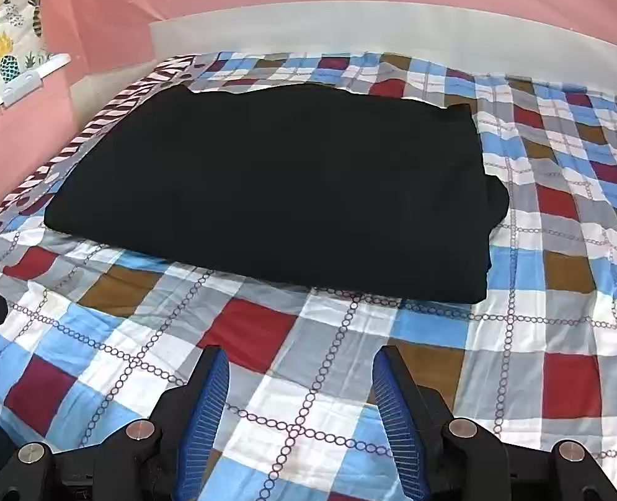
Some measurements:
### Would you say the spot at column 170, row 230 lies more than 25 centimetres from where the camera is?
yes

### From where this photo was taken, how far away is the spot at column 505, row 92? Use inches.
28.2 inches

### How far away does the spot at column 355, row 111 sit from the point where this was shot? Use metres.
0.454 metres

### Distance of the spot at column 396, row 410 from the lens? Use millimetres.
89 millimetres

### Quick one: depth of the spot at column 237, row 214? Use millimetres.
371 millimetres

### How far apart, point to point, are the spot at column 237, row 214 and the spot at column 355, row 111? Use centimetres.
20.5 centimetres

